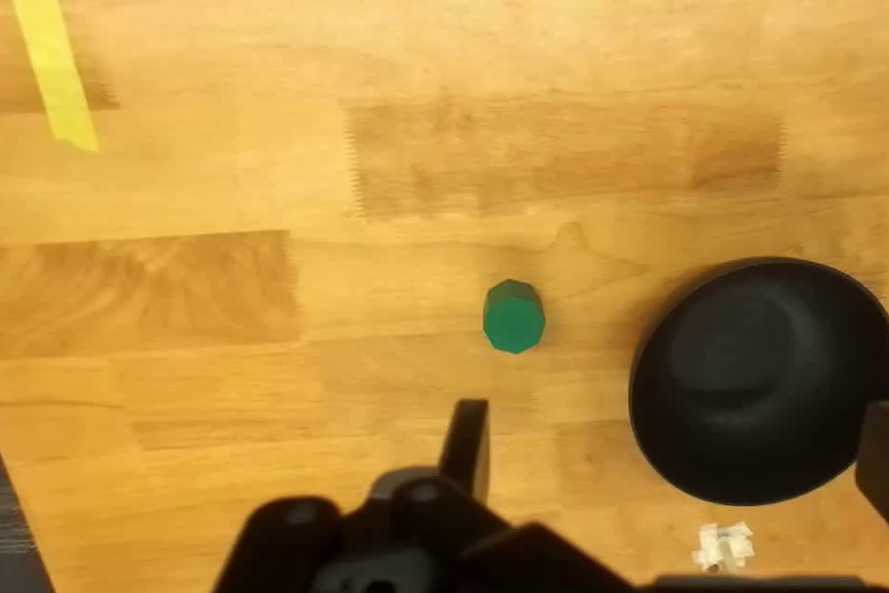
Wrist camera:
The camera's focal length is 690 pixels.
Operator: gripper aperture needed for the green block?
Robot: 3.8 cm
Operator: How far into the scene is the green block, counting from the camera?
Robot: 43.0 cm
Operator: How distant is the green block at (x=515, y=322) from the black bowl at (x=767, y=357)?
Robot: 18.8 cm
